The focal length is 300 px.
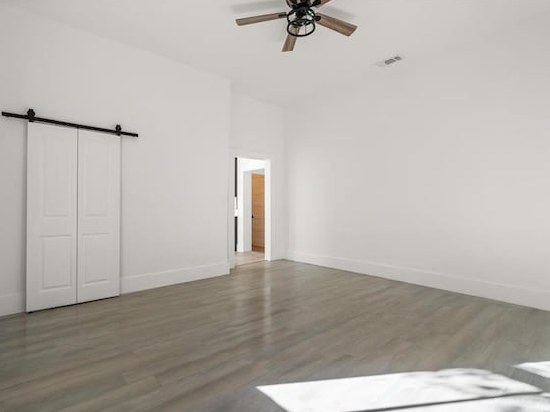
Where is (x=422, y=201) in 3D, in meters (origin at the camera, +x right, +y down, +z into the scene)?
(2.27, -0.07, 4.74)

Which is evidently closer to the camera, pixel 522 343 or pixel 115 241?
pixel 522 343

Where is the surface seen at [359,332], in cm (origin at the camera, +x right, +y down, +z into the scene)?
(80, 120, 290)

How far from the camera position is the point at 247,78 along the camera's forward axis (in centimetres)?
527

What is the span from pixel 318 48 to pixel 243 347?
3952mm

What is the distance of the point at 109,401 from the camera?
180 centimetres

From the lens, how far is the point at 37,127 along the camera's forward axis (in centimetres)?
337

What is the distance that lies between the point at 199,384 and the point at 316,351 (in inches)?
38.8

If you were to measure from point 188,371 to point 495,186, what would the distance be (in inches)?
165

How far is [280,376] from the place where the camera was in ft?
6.93

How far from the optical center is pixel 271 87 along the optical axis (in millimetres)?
5726

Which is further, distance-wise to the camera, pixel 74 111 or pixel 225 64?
pixel 225 64

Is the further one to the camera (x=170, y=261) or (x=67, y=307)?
(x=170, y=261)

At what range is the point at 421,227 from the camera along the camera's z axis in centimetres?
475

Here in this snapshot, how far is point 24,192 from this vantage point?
333 centimetres

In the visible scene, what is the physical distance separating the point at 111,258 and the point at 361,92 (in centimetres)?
486

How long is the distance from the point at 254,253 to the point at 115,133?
182 inches

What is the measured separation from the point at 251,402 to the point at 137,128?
149 inches

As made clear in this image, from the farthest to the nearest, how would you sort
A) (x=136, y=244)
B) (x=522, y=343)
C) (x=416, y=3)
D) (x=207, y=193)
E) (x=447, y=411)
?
1. (x=207, y=193)
2. (x=136, y=244)
3. (x=416, y=3)
4. (x=522, y=343)
5. (x=447, y=411)

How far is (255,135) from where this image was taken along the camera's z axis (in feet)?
20.6

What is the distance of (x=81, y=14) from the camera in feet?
11.3

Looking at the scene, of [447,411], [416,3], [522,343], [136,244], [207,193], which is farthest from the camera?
[207,193]

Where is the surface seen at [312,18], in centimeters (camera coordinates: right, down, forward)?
(40, -202, 327)
